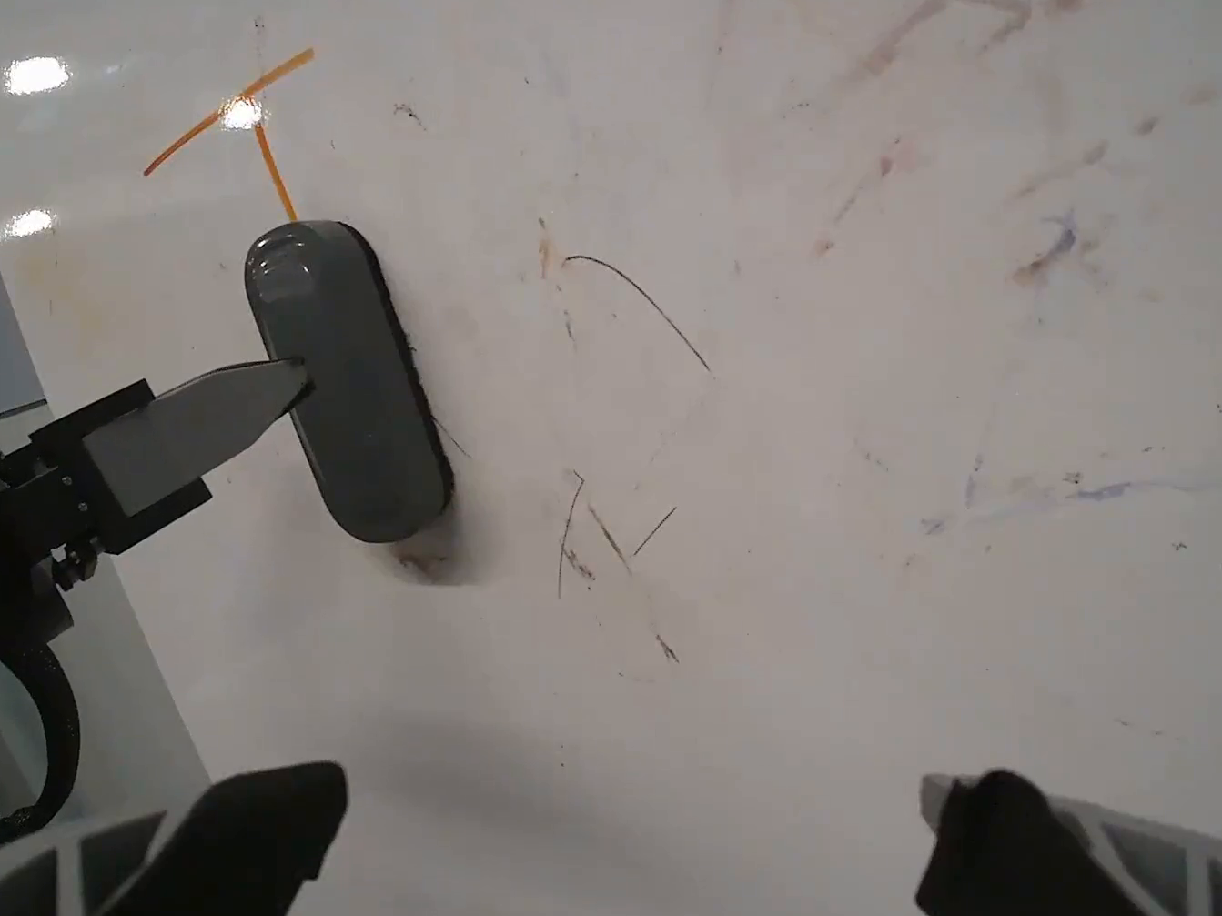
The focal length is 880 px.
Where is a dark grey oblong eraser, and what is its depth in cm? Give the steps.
Location: (313, 276)
Edges: (292, 223), (404, 538)
Size in pixels = √((404 − 292)² + (538 − 223)²) = 334 px
True size ≈ 12.3 cm
Distance from the camera = focal length × true size / size in pixels = 880 × 12.3 / 334 = 32.4 cm
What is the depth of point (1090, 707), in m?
0.26
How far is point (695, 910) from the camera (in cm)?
38.3
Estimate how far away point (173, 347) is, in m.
0.41
